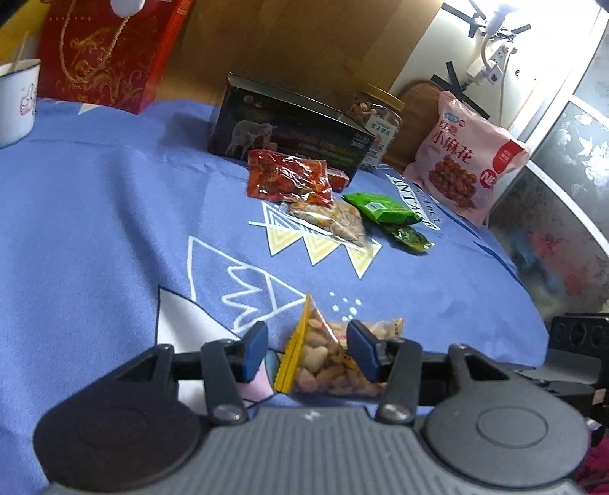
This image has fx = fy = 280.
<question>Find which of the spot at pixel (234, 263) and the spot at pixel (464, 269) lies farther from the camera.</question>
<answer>the spot at pixel (464, 269)</answer>
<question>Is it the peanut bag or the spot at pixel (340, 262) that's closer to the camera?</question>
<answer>the peanut bag</answer>
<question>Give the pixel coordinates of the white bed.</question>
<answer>not in the image</answer>
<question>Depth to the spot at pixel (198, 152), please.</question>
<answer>approximately 277 mm</answer>
